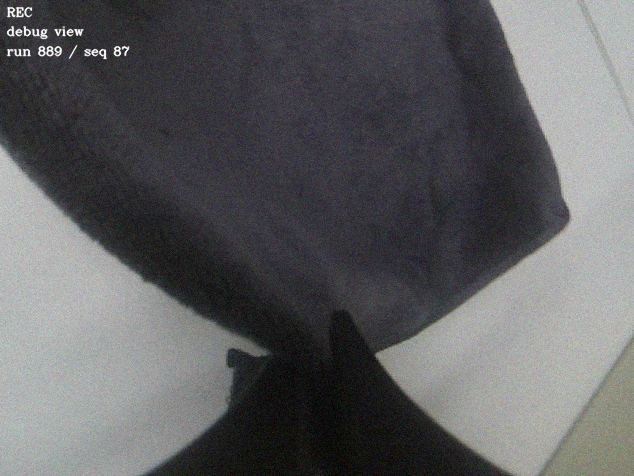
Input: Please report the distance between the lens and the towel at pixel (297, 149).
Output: 23.5 centimetres.
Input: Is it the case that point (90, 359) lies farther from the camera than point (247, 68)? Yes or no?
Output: No.
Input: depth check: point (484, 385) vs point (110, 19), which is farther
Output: Point (484, 385).
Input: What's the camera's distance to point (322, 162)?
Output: 24.0 centimetres.
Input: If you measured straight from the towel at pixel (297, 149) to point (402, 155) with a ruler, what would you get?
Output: 6.1 centimetres.
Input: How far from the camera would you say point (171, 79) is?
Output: 21.0 centimetres.
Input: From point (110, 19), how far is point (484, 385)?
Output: 26.1 centimetres.
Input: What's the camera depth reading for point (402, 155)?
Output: 26.2 centimetres.
